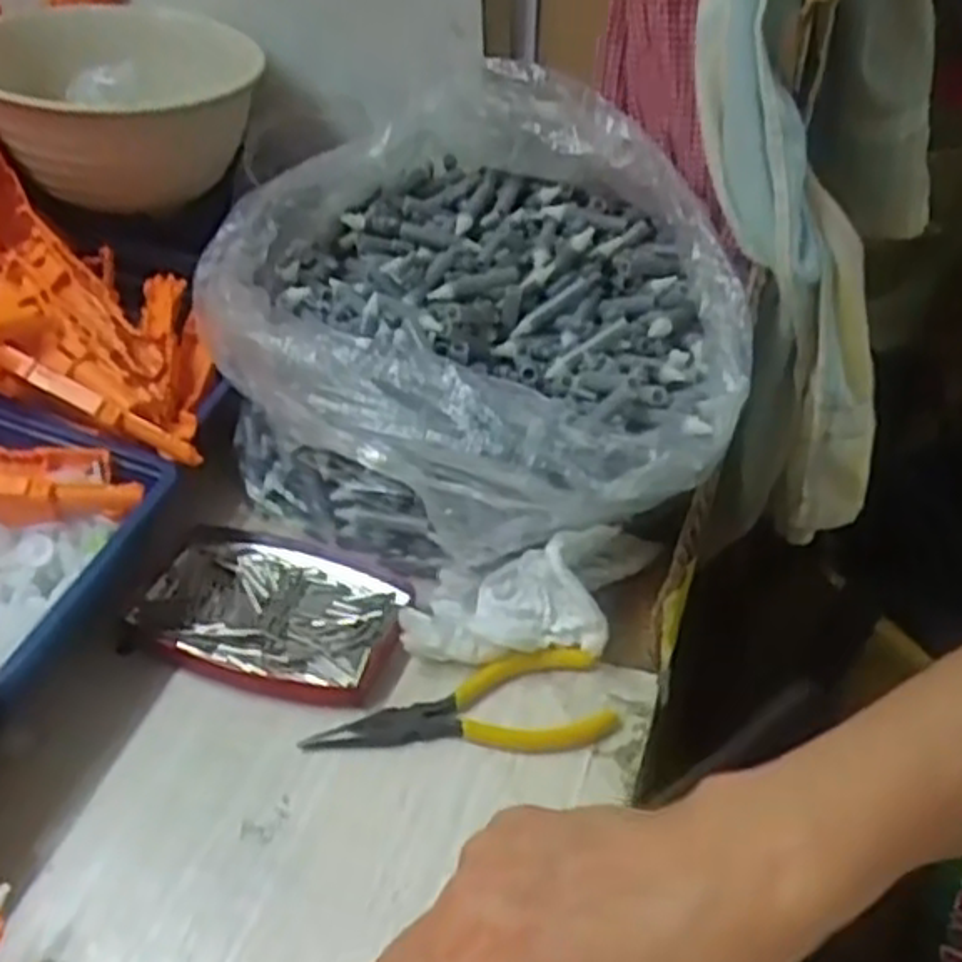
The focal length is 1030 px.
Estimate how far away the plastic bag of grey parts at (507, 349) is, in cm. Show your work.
Edge pixels: (241, 475), (706, 212)
Physical span across the line of sight: about 27.9 cm
Span in pixels = sqrt((706 - 241)^2 + (475 - 212)^2) = 534 px
Depth = focal length * physical span / span in pixels = 1030 * 27.9 / 534 = 53.8 cm
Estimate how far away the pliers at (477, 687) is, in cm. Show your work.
Edge pixels: (308, 737), (606, 737)
Physical span across the line of sight: about 12.4 cm
Span in pixels = 606 - 308 = 298 px
Depth = focal length * physical span / span in pixels = 1030 * 12.4 / 298 = 42.9 cm
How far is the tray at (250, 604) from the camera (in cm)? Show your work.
Edge pixels: (156, 576), (391, 657)
Physical span across the line of sight: about 11.5 cm
Span in pixels = sqrt((391 - 156)^2 + (657 - 576)^2) = 249 px
Depth = focal length * physical span / span in pixels = 1030 * 11.5 / 249 = 47.6 cm
